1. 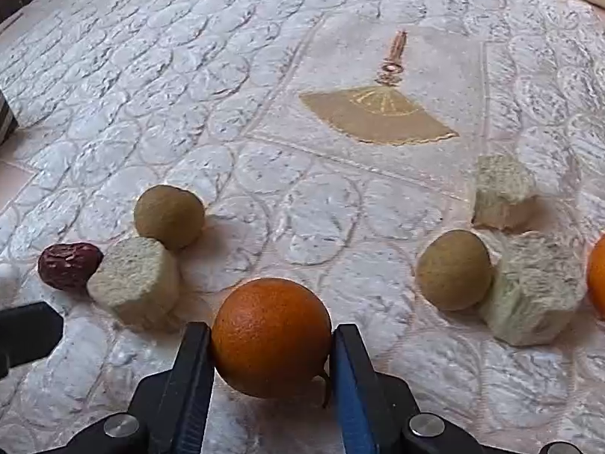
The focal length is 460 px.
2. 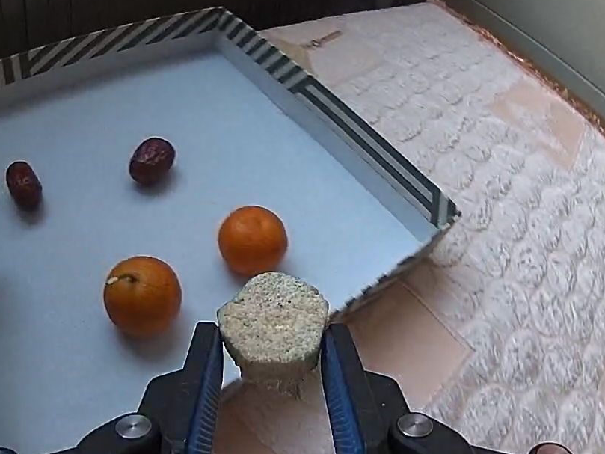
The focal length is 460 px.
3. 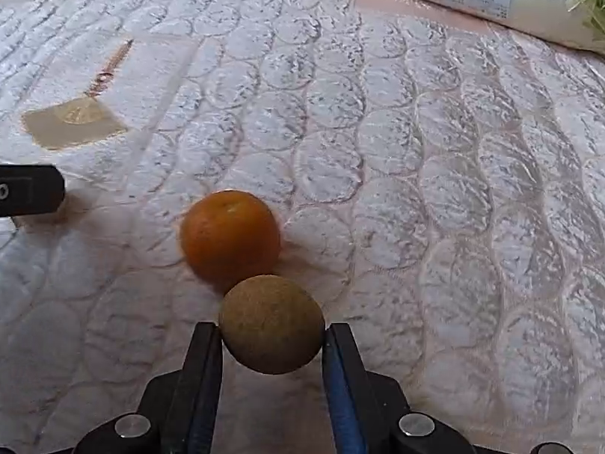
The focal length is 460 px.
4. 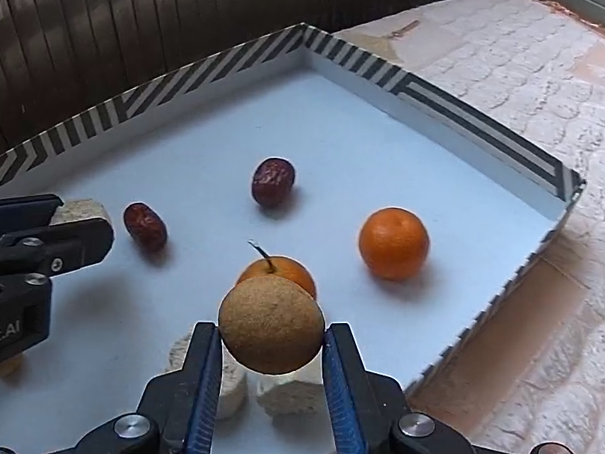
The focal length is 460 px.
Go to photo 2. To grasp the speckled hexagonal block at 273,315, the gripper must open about 2.9 cm.
